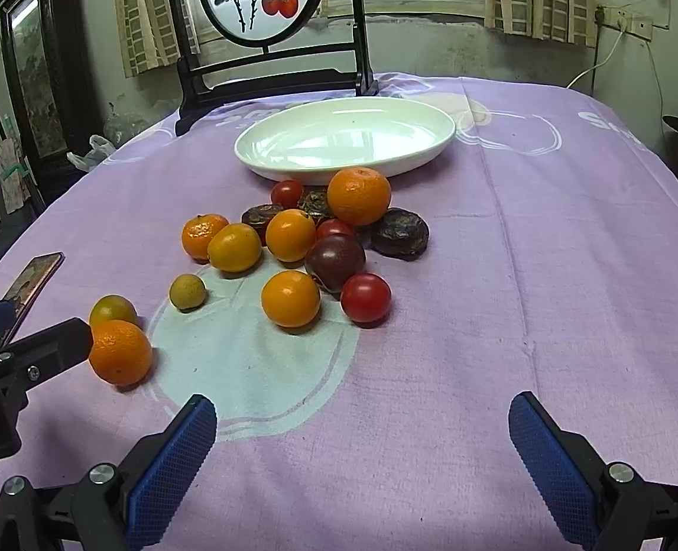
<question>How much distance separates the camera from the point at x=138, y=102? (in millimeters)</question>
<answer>Approximately 1317 mm</answer>
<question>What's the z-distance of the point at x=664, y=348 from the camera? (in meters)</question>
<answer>Approximately 0.161 m</answer>
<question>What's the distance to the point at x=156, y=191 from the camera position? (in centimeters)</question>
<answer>Approximately 41.4 cm</answer>
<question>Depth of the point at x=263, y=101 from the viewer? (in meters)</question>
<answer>Approximately 0.629 m</answer>
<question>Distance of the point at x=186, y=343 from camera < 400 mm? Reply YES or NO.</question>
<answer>YES</answer>
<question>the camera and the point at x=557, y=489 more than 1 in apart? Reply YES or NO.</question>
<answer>YES</answer>
